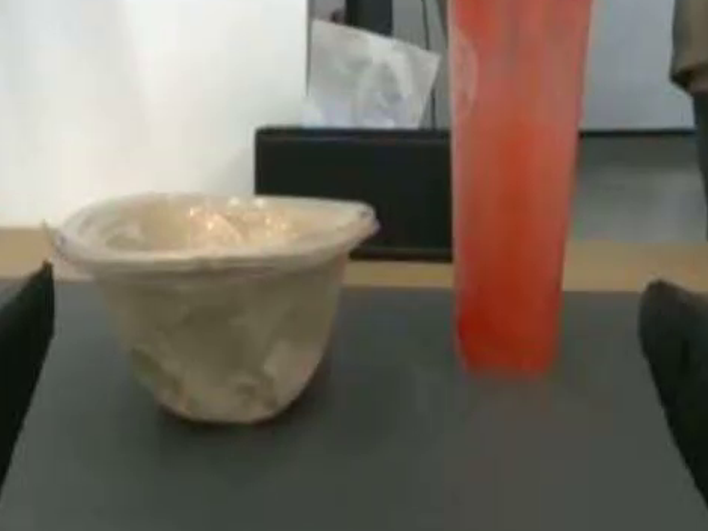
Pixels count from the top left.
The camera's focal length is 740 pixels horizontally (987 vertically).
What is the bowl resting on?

A dark grey surface

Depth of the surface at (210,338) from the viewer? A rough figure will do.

31 cm

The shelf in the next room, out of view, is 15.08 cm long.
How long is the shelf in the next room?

The shelf in the next room is 15.08 cm long.

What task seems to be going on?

Picking up tabletop containers

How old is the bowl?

I can't tell its age from the photo.

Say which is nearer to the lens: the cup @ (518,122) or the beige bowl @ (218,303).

the beige bowl

